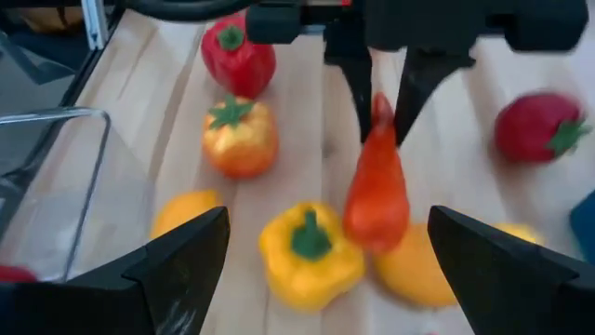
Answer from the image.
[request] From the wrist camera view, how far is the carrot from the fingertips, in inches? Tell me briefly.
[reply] About 2.8 inches.
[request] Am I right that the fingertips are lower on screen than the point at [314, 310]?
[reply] No.
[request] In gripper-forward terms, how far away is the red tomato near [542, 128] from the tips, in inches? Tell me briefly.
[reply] Around 6.5 inches forward.
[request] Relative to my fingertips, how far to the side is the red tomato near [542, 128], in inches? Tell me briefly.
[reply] Roughly 8.0 inches to the right.
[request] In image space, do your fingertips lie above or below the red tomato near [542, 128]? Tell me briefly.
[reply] In the picture, the fingertips are below the red tomato near [542, 128].
